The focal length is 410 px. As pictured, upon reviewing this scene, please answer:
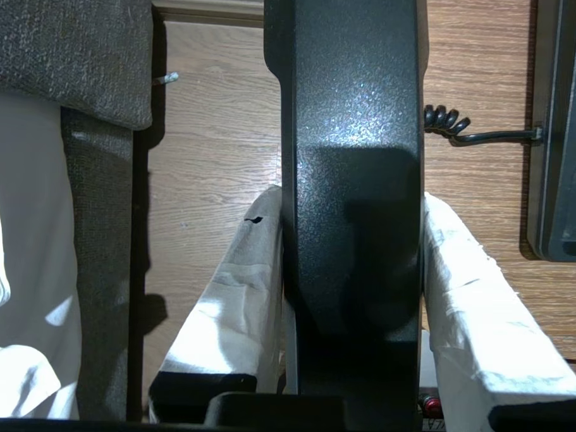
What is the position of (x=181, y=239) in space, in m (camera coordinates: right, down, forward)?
(-0.221, 0.049, 0.879)

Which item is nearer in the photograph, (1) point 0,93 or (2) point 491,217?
(2) point 491,217

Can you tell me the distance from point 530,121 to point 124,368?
74.5 cm

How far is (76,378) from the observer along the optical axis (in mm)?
533

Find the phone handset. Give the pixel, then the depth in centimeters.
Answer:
(349,148), 8.8 centimeters

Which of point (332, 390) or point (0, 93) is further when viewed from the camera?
point (0, 93)

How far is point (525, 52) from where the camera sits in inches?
10.72

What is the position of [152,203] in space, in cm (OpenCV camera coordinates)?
(-28.1, -2.5, 87.4)

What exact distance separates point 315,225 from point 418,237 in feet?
0.07

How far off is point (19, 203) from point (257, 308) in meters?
0.46

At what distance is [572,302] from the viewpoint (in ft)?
0.92

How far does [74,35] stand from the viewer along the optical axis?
1.573 ft

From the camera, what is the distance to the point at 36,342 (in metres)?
0.46

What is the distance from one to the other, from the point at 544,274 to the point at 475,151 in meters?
0.10

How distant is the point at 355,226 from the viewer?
8.8 centimetres

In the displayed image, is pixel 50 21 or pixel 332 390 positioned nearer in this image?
pixel 332 390

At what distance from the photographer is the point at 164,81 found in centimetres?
84.8

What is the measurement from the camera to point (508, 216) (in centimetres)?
28.0
